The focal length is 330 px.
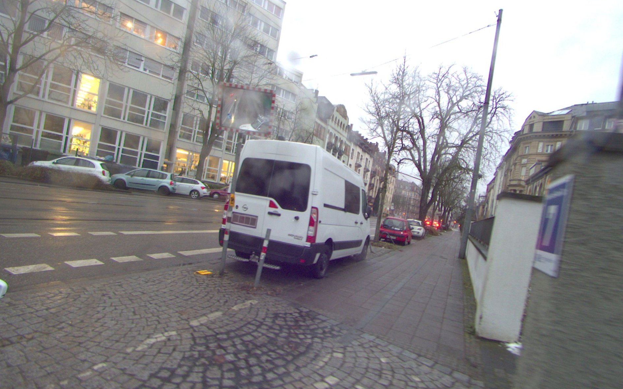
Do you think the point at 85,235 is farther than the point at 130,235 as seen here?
No

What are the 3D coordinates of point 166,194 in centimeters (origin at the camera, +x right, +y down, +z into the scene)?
(-951, 3, 2139)

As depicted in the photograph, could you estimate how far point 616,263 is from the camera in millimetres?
1466

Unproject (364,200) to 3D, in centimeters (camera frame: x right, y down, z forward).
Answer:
(149, 16, 916)

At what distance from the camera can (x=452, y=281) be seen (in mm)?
8501

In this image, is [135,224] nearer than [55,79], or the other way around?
[135,224]

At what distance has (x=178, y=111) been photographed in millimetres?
35489

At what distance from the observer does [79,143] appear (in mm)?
27132

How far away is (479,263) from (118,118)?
3252 centimetres

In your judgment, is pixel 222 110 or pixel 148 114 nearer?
pixel 222 110

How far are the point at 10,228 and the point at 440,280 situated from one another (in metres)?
9.27

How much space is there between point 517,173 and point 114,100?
52.9 meters

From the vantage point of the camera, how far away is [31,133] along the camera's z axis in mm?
25132

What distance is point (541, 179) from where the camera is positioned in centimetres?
3279

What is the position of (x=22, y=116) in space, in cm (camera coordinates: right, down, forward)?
(-2497, -653, 2843)

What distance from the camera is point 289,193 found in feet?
19.3

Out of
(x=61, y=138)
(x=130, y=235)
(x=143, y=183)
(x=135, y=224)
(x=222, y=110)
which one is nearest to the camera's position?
(x=222, y=110)

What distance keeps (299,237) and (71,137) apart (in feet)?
94.9

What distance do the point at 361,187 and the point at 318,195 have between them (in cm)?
314

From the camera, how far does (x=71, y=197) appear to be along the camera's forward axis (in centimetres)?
1197

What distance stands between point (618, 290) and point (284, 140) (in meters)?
5.15

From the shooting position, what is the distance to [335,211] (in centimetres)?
661

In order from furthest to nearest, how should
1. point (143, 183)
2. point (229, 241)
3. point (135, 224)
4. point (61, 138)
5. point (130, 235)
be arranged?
point (61, 138) > point (143, 183) > point (135, 224) > point (130, 235) > point (229, 241)
